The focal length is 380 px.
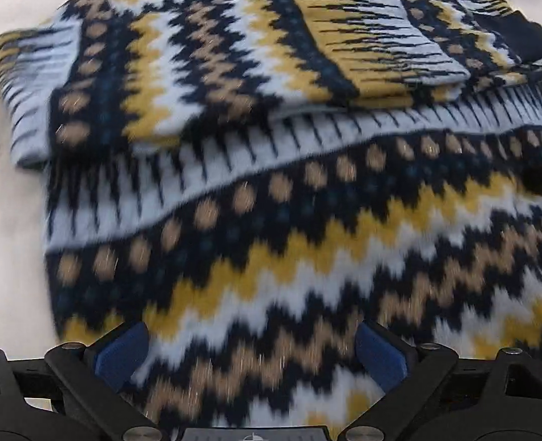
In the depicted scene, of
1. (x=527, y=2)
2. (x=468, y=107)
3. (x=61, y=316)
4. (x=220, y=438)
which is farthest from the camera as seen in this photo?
(x=527, y=2)

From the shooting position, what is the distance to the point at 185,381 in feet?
0.39

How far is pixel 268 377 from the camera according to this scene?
12.2cm

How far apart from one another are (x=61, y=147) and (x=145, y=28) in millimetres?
107

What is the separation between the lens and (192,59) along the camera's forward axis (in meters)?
0.18

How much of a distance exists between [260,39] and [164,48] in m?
0.06

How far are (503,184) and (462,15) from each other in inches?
6.68

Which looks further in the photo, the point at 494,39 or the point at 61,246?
the point at 494,39

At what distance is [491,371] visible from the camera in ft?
0.25

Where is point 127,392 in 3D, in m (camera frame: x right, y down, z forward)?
(-0.051, 0.062, 0.117)

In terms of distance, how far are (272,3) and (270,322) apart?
195 millimetres

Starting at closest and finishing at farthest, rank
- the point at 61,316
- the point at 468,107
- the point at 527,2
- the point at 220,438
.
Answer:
the point at 220,438
the point at 61,316
the point at 468,107
the point at 527,2

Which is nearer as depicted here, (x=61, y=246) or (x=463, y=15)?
(x=61, y=246)

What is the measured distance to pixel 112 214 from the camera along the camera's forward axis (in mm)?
149

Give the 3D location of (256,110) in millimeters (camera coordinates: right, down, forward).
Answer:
(-6, -50, 165)

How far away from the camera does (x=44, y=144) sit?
13.7cm

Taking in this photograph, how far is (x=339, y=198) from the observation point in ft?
0.51

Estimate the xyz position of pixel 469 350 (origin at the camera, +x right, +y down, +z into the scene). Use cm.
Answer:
(8.2, 5.2, 13.1)

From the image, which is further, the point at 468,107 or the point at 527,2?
the point at 527,2

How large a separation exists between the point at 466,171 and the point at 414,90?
0.06m

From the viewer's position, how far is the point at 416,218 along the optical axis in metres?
0.15

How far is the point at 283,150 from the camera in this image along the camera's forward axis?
165mm

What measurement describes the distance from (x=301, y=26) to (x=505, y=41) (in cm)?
16.7
